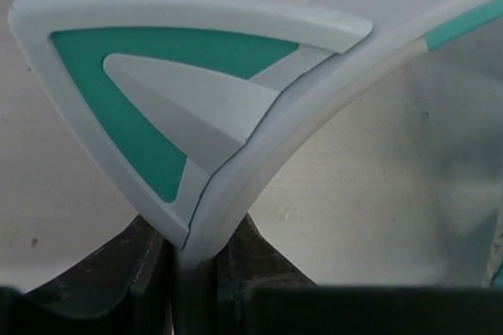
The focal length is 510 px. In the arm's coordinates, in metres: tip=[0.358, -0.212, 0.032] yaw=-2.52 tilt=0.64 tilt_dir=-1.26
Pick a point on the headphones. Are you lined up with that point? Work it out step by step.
Headphones: at (192, 91)
Spot straight below the gripper: (192, 190)
Gap right in the picture ≈ -0.011 m
Gap up in the picture ≈ 0.043 m
Picture right, in the arm's axes = (cos(yaw), sin(yaw)) = (cos(-2.52), sin(-2.52)) = (-0.813, -0.582)
Picture up, in the arm's axes = (-sin(yaw), cos(yaw)) = (0.582, -0.813)
Move = gap right * picture right + gap up * picture up = -0.011 * (-0.813, -0.582) + 0.043 * (0.582, -0.813) = (0.034, -0.029) m
Target = tip + move = (0.358, -0.212) + (0.034, -0.029) = (0.392, -0.241) m
Distance to move = sqrt(0.034^2 + (-0.029)^2) = 0.045 m
Lined up (within 0.02 m)? 0.045 >= 0.02, so no
